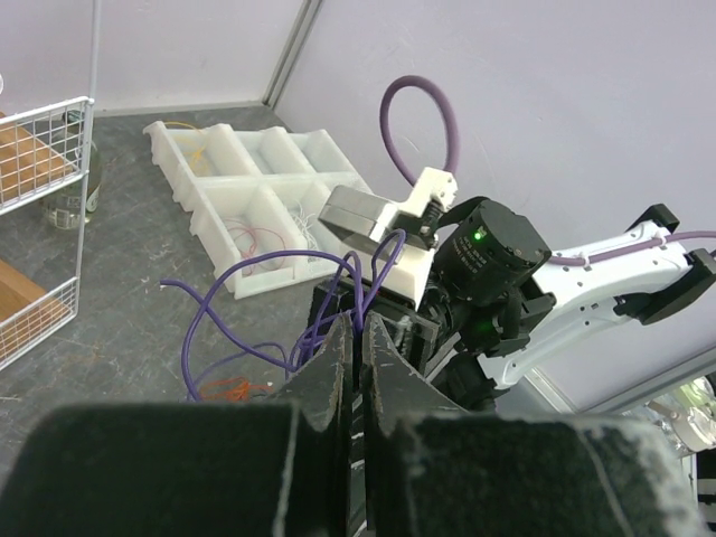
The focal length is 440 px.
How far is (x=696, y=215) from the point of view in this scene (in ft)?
2.233

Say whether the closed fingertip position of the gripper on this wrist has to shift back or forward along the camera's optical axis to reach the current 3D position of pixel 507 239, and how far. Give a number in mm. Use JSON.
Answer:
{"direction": "forward", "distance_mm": 136}

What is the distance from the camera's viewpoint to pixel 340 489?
60mm

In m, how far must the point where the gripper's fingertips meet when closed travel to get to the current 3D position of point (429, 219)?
0.102

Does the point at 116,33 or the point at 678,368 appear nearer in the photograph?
the point at 116,33

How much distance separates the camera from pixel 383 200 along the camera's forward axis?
0.756ft

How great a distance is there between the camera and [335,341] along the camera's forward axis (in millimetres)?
117

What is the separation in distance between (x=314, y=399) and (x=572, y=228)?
2.685ft

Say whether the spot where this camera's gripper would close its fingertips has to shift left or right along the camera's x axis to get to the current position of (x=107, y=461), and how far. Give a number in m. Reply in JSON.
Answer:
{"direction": "left", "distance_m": 0.016}

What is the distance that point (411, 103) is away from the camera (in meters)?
0.893

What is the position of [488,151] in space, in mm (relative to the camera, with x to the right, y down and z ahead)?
(235, -225, 834)

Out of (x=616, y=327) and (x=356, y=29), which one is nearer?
(x=616, y=327)

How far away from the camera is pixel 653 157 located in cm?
68.7

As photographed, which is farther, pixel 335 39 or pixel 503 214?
pixel 335 39

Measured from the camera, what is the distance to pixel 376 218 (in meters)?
0.227

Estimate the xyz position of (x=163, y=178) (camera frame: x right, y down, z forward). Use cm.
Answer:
(-33.9, -15.4, 73.7)

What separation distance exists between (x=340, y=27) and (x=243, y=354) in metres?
0.718

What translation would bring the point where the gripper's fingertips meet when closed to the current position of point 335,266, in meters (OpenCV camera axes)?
(-0.049, -0.024, 0.611)

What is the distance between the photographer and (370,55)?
90.9 centimetres

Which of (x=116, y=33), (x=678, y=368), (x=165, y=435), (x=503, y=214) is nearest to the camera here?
(x=165, y=435)

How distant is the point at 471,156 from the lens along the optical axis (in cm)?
85.7

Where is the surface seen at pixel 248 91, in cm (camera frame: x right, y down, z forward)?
(-27.2, -41.8, 102.2)

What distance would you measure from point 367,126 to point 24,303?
713mm

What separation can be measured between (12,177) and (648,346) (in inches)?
36.67

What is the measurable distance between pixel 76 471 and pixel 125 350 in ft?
1.896

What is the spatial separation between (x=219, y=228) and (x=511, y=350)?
0.437 metres

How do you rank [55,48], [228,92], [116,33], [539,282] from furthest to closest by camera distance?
[228,92], [116,33], [55,48], [539,282]
